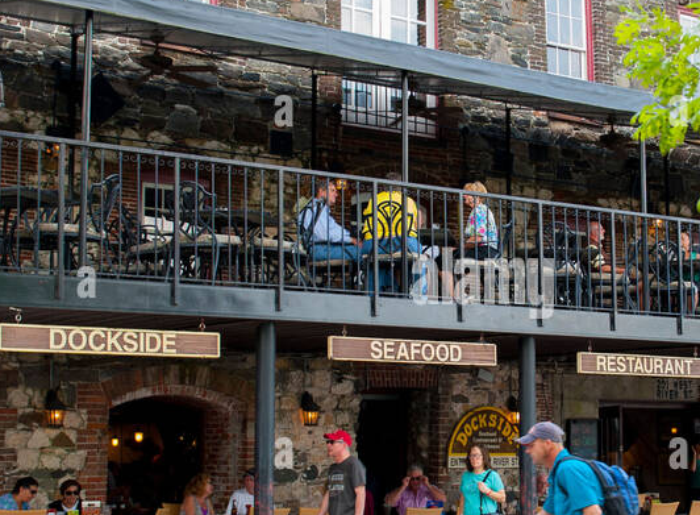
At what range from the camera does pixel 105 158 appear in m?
14.4

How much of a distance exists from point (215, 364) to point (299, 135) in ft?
9.83

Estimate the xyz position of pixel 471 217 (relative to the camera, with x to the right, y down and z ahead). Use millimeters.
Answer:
(1384, -444, 14218)

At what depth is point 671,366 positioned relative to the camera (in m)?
14.1

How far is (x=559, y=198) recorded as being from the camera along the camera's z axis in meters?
17.6

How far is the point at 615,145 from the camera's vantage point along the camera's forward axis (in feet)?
60.2

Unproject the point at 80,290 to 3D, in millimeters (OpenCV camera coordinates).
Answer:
(-2232, 288, 10835)

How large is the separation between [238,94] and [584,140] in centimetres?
536

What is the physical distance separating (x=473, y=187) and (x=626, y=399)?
435 cm

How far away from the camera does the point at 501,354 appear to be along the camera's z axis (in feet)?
55.2

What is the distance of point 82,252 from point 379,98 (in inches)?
255

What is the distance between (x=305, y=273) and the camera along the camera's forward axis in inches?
500

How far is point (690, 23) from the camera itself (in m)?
19.2

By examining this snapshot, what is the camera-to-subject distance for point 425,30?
1713cm

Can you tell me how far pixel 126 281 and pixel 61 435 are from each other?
3640 millimetres

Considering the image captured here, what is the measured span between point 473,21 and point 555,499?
11356 millimetres

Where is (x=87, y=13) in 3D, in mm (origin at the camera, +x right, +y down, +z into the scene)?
(-2304, -2147, 11676)

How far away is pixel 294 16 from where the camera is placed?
15913 mm
